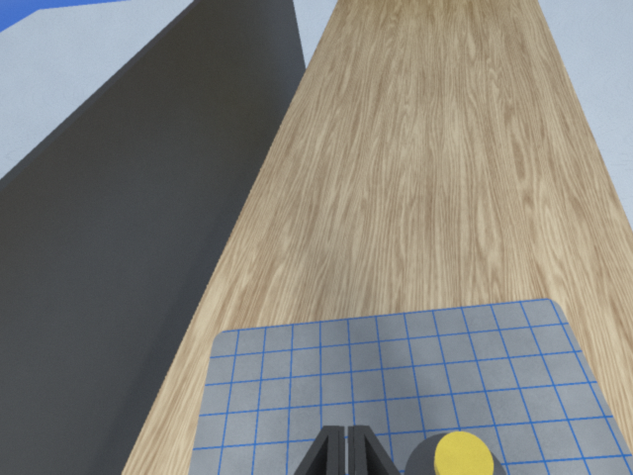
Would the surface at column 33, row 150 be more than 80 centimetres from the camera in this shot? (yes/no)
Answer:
no
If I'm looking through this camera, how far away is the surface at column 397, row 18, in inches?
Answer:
44.4 inches
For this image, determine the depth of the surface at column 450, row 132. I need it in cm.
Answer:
73.8 centimetres
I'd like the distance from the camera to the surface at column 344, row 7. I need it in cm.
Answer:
124.6 centimetres
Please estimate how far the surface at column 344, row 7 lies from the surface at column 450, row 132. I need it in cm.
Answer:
72.3 centimetres
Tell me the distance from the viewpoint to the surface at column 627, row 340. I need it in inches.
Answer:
17.1 inches
